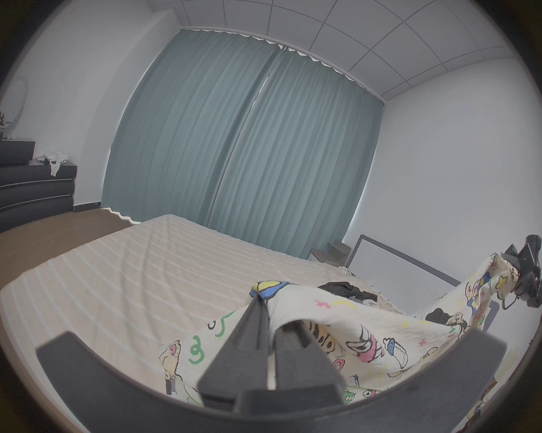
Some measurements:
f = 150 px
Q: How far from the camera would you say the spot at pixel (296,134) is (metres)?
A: 1.50
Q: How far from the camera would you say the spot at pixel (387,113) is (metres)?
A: 1.46
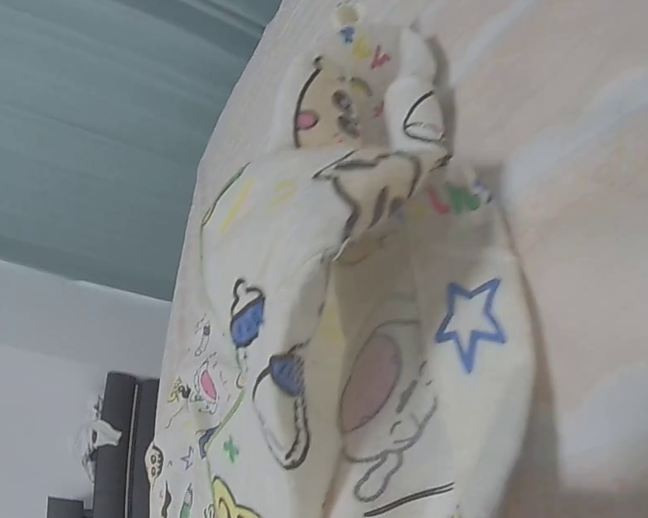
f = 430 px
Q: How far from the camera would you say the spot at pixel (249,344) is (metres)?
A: 0.10
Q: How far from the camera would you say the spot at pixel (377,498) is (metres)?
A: 0.09
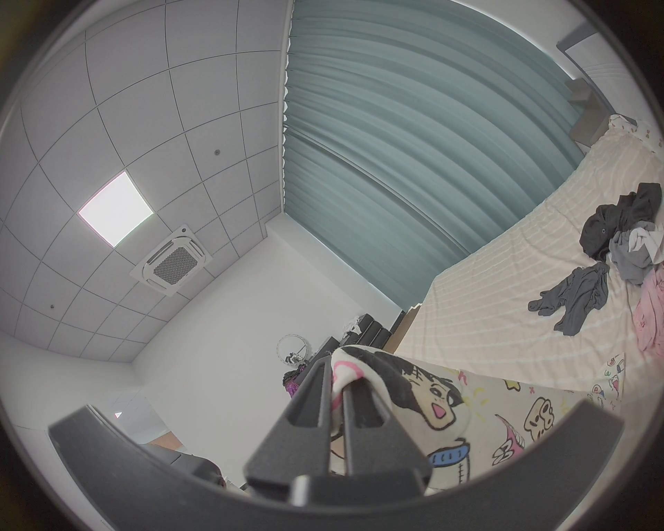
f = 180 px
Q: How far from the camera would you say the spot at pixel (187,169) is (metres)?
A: 1.36
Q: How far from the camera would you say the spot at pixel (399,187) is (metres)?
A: 1.57
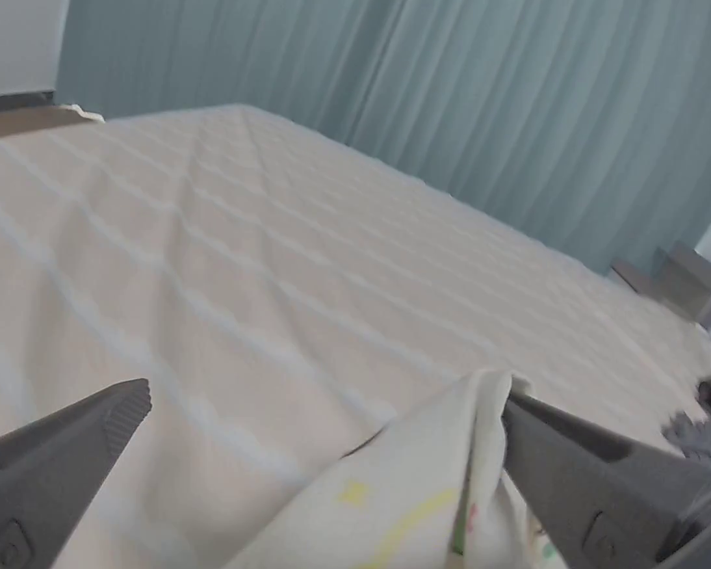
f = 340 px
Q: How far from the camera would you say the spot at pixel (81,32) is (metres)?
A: 1.03
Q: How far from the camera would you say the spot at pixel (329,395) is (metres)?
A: 0.24
